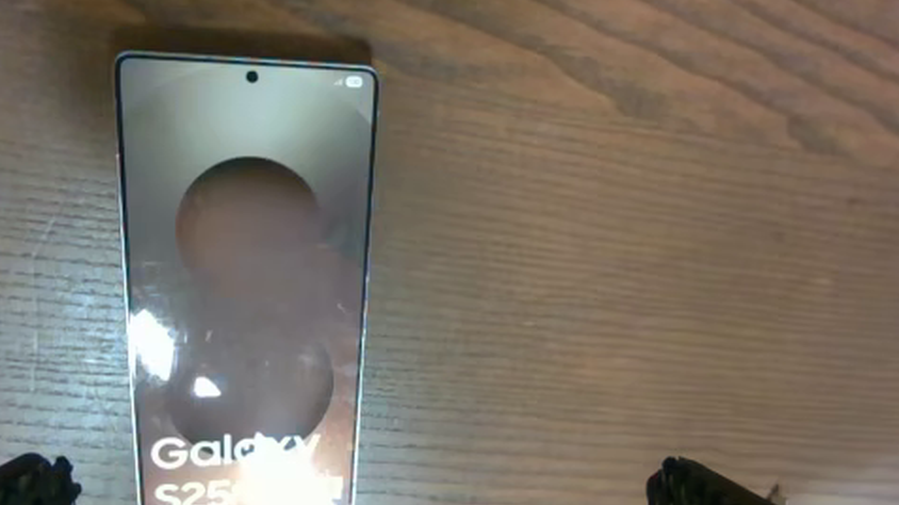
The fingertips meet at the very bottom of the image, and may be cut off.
(1) What's the horizontal offset of the phone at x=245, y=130 from the tool tip in this view?
Solution: left: 1.4 inches
(2) Tell me the distance from the viewpoint to the phone.
Solution: about 7.3 inches
(3) Please tell me how far I should go up or down in the tool frame to center on the phone.
Solution: up: 1.2 inches
